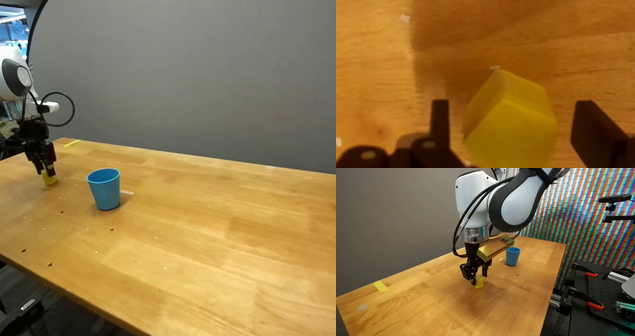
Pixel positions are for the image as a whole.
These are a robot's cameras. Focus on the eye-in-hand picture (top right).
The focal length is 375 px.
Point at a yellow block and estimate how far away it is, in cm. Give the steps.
Location: (515, 137)
Edge pixels: (463, 118), (556, 140)
Size in the image = sqrt((556 - 463)^2 + (140 - 118)^2) = 96 px
True size: about 4.1 cm
Depth = focal length * true size / size in the image = 375 * 4.1 / 96 = 16.0 cm
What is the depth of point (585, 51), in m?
0.176
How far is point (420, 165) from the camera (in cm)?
11.2
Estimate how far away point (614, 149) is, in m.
0.130
